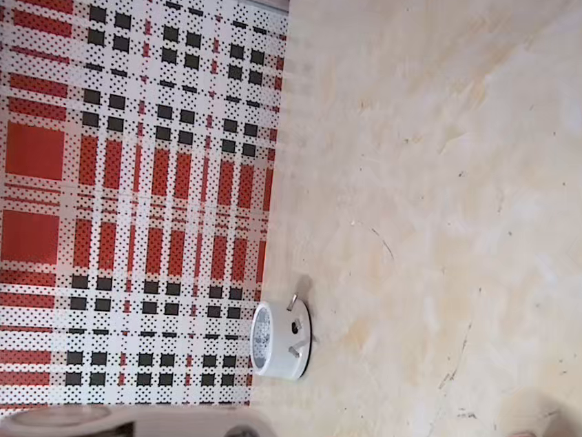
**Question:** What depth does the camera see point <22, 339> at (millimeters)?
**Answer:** 702

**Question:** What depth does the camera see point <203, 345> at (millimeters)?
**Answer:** 777

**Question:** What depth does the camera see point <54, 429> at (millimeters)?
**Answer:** 101

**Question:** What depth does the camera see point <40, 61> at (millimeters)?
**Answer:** 718

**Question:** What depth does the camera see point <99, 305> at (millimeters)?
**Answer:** 734

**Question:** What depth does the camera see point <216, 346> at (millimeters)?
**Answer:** 784

